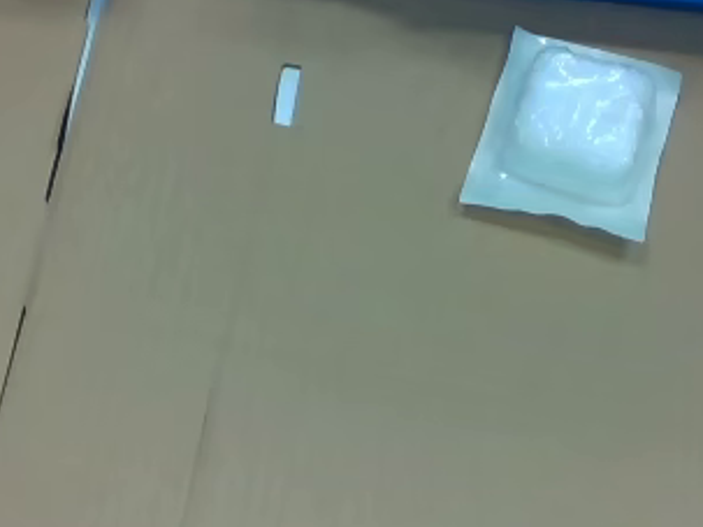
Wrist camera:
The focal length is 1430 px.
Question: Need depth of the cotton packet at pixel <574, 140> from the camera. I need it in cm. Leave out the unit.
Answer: 54.1

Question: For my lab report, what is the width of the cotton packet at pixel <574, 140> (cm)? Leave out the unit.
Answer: 6.8

